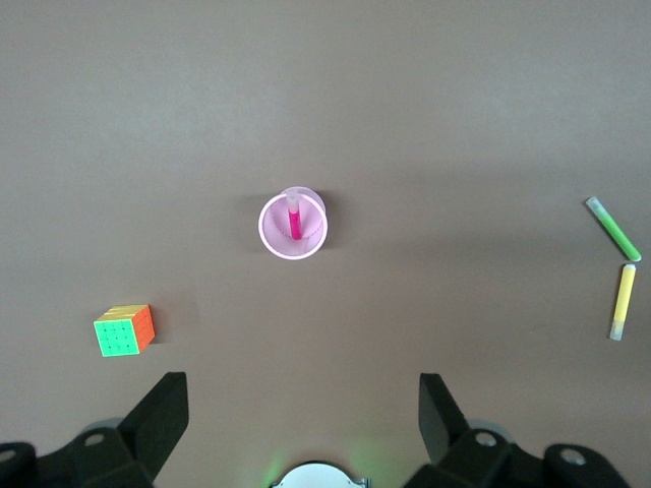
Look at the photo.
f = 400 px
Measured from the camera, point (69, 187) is 60.1 cm away.
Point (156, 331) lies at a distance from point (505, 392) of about 61.2 cm.
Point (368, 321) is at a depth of 65.5 cm.
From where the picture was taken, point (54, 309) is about 65.2 cm away.
